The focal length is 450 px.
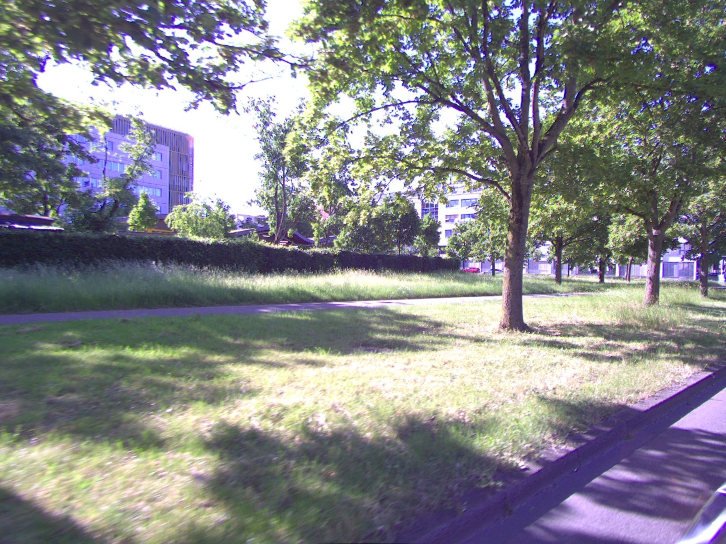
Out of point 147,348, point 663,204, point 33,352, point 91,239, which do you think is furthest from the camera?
point 91,239

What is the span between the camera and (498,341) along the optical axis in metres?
8.37

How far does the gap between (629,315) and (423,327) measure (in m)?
6.45

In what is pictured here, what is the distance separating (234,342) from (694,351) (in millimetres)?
7787

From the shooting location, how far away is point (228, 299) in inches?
553

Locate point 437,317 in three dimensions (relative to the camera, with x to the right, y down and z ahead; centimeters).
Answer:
(189, 111, 1138)

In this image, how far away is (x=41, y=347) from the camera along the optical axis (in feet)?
22.0

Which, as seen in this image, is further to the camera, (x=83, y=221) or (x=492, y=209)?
(x=83, y=221)

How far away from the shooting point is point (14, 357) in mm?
6055

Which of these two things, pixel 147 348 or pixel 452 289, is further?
pixel 452 289

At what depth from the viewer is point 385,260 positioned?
43940mm

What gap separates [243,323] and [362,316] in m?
2.95

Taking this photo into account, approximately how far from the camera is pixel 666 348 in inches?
304

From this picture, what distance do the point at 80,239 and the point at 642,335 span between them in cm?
2283

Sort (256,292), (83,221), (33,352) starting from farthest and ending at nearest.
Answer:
(83,221) → (256,292) → (33,352)

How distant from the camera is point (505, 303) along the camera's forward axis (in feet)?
32.7

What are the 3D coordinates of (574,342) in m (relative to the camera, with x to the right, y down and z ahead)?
(3.84, 1.23, 8.14)

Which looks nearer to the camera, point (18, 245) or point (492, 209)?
point (492, 209)

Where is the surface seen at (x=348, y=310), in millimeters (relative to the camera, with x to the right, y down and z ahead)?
(-395, 1023, 12336)

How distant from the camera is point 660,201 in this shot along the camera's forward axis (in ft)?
55.1

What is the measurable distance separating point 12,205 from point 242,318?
27.5 meters

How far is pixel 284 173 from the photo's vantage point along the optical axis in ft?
113

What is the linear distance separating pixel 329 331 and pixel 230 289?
6453 millimetres
